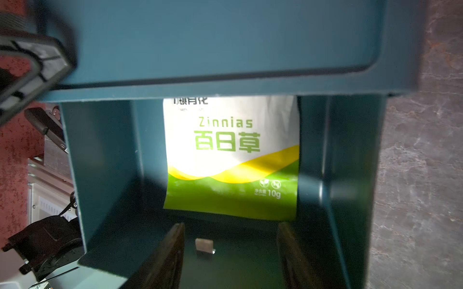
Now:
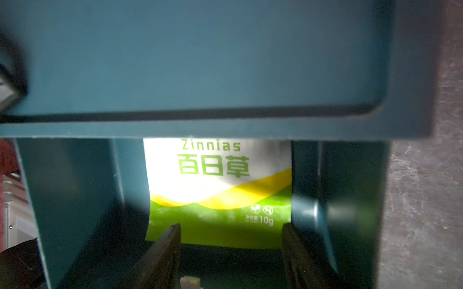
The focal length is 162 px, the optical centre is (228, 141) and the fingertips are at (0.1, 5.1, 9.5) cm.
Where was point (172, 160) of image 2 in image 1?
[190, 136]
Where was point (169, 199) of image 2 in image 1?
[185, 173]
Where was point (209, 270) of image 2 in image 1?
[220, 236]
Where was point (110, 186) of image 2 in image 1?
[132, 161]
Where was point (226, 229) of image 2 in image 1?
[237, 201]
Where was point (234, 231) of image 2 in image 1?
[244, 202]
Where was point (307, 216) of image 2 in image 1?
[312, 190]
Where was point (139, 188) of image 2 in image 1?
[157, 164]
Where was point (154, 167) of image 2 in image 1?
[173, 142]
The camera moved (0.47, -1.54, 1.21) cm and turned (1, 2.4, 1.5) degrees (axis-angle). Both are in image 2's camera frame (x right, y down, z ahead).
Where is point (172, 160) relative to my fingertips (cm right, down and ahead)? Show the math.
Match in image 1: (190, 136)
Lens distortion: small
With the camera's turn undone = (190, 136) rotated by (-1, -2.4, -1.5) degrees = (183, 140)
Disparity in y = 140 - 160 = -20 px
Pixels from centre = 140 - 141 = -1 px
Depth = (focal length × move down - pixels from centre × move ahead) / disparity = (162 × (-1.54) - (-1) × 1.21) / (-20) = (-249.48 - (-1.21)) / (-20) = -248.27 / (-20) = 12.4 cm
Right of the camera ≈ -4.3 cm
Down from the camera ≈ 1.3 cm
Offset = (right, down, depth) - fingertips = (-4.3, 1.3, 12.4) - (0.1, 5.1, 9.5) = (-4.4, -3.8, 2.9) cm
If I closed now, would that point be between the fingertips? no
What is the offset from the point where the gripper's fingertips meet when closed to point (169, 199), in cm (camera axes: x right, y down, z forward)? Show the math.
Match in image 1: (185, 173)
Lens distortion: small
With the camera's turn undone = (185, 173) rotated by (-1, -2.4, -1.5) degrees = (178, 178)
Disparity in y = 178 - 199 = -21 px
Pixels from centre = 178 - 141 = 37 px
Depth = (focal length × move down - pixels from centre × move ahead) / disparity = (162 × (-1.54) - 37 × 1.21) / (-21) = (-249.48 - 44.77) / (-21) = -294.25 / (-21) = 14.0 cm
Right of the camera ≈ -5.1 cm
Down from the camera ≈ 4.6 cm
Offset = (right, down, depth) - fingertips = (-5.1, 4.6, 14.0) - (0.1, 5.1, 9.5) = (-5.2, -0.5, 4.5) cm
If I closed now, would that point be between the fingertips? no
